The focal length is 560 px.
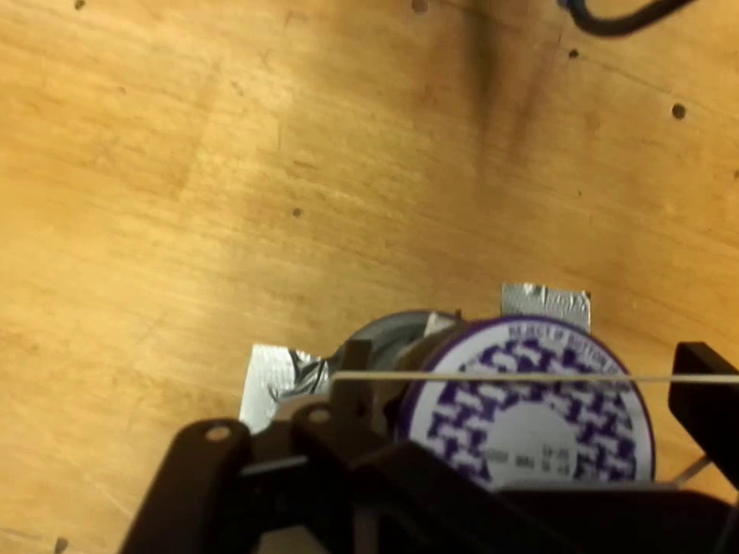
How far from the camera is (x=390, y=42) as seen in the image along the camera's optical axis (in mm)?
294

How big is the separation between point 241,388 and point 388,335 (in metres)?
0.069

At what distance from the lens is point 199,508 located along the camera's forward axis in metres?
0.089

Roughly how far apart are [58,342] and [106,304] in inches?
0.95

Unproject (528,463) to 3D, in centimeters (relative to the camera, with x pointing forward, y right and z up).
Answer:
(13.1, 3.8, -4.4)

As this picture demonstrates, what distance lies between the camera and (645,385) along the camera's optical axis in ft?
0.912

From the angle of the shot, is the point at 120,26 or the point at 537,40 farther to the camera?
the point at 537,40

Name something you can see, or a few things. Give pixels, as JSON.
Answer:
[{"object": "thin pale rubber band", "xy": [524, 377]}]

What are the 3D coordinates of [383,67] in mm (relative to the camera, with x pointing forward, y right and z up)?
(291, 8, 108)

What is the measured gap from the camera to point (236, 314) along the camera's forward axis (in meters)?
0.262

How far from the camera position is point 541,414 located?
134mm

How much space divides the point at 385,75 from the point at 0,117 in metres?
0.175

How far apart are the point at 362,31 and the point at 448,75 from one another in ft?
0.161

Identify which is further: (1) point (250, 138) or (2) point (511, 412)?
(1) point (250, 138)

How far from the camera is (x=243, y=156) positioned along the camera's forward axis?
27.5 cm

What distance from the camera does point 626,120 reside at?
0.996 ft

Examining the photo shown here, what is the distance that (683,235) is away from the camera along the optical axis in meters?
0.296

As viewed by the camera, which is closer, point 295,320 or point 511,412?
point 511,412
